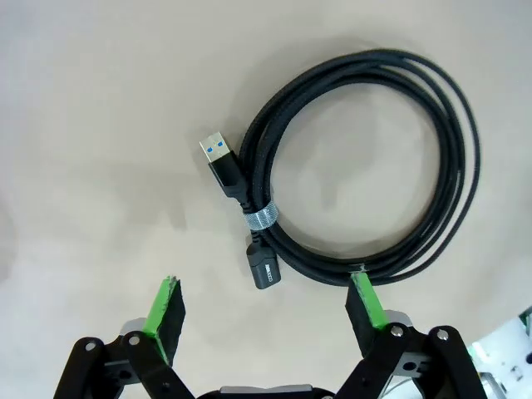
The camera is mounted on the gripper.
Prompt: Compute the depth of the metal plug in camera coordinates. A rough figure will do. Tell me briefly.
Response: Roughly 147 millimetres.

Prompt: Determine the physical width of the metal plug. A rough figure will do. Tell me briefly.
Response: Roughly 12 millimetres.

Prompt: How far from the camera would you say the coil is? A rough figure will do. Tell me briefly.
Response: It's about 136 millimetres away.

